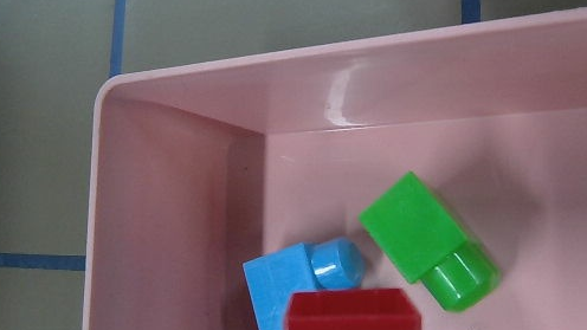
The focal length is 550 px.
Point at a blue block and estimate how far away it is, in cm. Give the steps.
Position in the image: (303, 266)
Endpoints: (253, 305), (363, 266)
Span in pixels = √((363 - 253)² + (305 - 266)²) = 117 px
Real span ≈ 6.2 cm
Depth = focal length × real span / span in pixels = 550 × 6.2 / 117 = 29.1 cm
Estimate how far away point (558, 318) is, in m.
0.266
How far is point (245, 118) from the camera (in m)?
0.302
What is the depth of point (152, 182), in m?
0.285
